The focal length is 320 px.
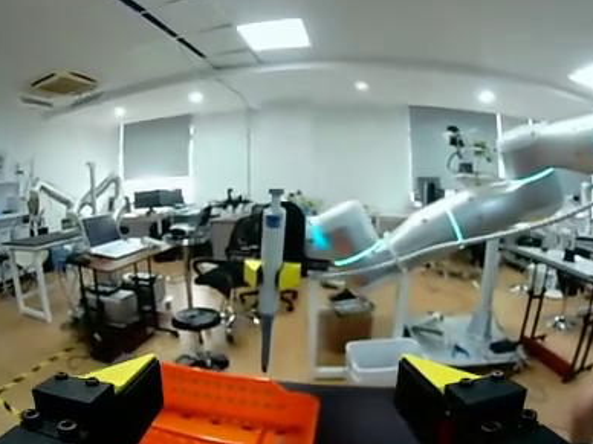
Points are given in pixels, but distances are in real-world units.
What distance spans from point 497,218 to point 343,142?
469.0 centimetres

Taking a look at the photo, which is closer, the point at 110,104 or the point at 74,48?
the point at 74,48

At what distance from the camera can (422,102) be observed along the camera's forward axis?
4629 millimetres

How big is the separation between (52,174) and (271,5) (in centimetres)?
427.1

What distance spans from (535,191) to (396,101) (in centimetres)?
479.5

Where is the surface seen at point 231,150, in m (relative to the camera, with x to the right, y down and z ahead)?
(-1.061, -1.198, 5.214)

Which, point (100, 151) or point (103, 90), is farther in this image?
point (100, 151)

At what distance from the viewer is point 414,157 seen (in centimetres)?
495.1

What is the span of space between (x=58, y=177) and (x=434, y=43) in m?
5.55

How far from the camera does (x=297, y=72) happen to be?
358.1 cm

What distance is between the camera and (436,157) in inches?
193.65

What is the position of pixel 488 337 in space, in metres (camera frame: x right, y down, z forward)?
(1.412, 0.815, 1.956)

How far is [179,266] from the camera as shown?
4.36 meters

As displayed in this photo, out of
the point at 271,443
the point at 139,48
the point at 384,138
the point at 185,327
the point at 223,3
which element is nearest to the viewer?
the point at 271,443

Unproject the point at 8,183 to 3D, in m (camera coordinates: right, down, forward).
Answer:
(-4.054, -0.632, 3.228)

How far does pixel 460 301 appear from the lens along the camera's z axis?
10.086ft

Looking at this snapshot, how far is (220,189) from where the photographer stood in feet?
17.41

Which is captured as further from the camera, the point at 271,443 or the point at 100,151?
the point at 100,151

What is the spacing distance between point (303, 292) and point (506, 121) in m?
4.62

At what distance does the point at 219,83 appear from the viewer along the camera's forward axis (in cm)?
382.2

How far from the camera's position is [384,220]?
16.033ft

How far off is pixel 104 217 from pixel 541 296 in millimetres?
3361

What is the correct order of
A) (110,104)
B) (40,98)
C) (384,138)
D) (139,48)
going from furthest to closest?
(384,138), (110,104), (40,98), (139,48)
